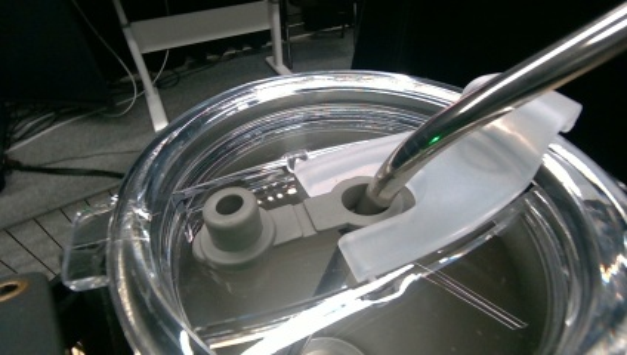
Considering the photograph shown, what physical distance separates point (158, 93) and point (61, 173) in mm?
627

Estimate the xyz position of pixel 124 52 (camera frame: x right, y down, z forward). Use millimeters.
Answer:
(-954, -633, 1610)

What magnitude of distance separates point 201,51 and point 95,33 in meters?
0.572

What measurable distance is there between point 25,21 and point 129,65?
462mm

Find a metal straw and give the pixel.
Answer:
[512, 82]

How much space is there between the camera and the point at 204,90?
175.5cm

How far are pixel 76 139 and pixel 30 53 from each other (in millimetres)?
380

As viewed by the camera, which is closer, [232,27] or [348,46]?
[232,27]

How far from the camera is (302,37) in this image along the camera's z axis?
2269 millimetres

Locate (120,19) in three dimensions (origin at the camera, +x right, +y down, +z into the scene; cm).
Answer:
(-86.5, -70.7, 142.6)

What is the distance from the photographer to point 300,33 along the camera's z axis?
2.230m

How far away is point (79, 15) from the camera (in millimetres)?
1380

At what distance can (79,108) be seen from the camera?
164.5cm

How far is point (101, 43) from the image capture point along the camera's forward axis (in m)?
1.547

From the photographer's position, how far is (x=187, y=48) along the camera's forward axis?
1873 millimetres

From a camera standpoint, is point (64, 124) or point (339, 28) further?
point (339, 28)

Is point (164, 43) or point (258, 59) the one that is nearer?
point (164, 43)

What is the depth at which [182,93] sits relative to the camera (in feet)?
5.670
